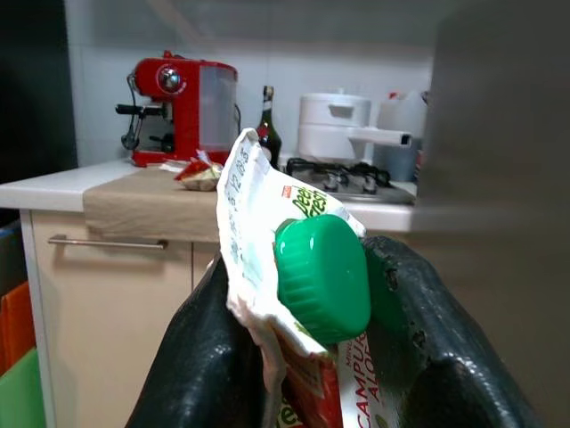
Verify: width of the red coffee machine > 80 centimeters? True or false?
false
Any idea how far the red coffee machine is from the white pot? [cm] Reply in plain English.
About 39.7 centimeters apart.
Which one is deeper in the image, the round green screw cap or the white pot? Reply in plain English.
The white pot is deeper.
